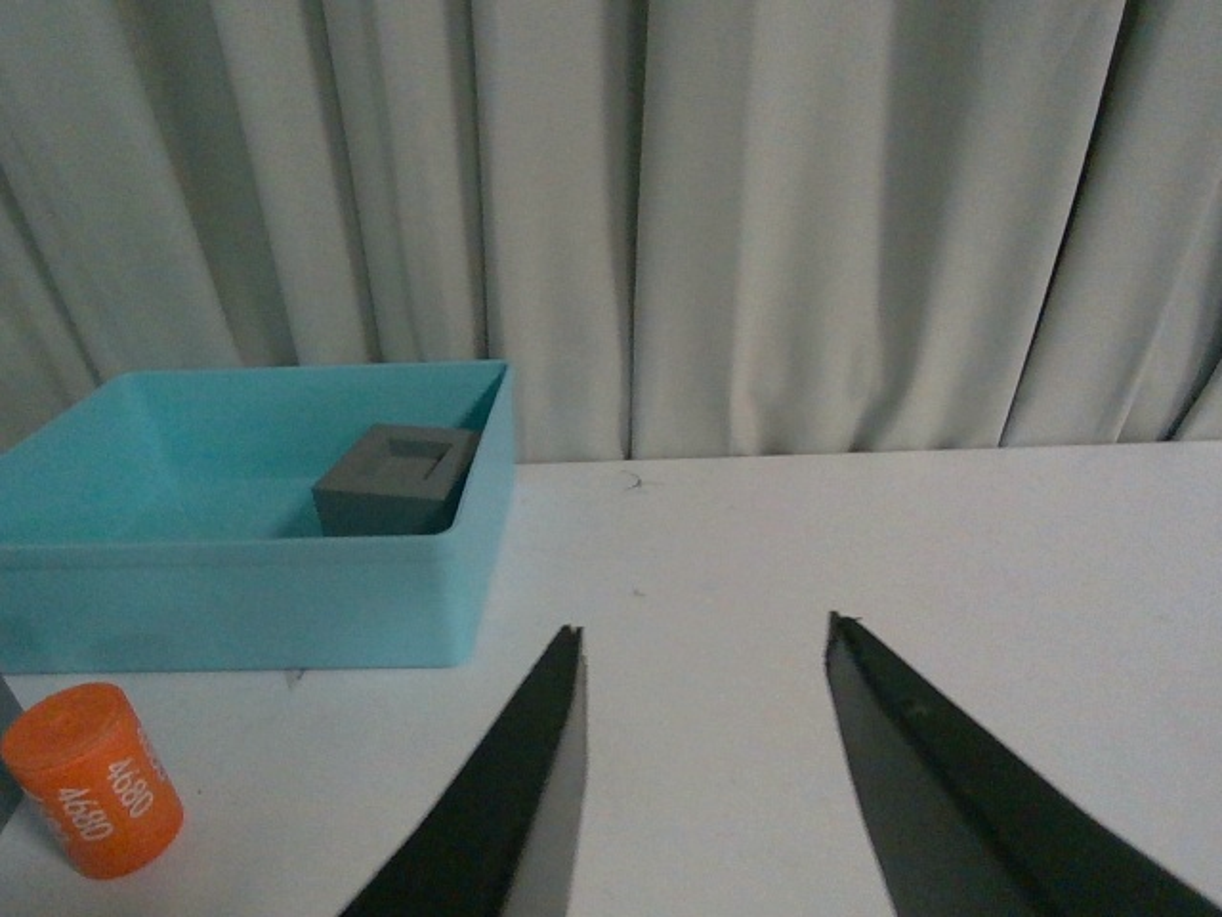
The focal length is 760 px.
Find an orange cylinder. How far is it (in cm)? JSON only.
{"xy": [90, 780], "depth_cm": 32.4}
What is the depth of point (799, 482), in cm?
63.0
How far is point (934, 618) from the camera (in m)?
0.49
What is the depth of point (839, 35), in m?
0.49
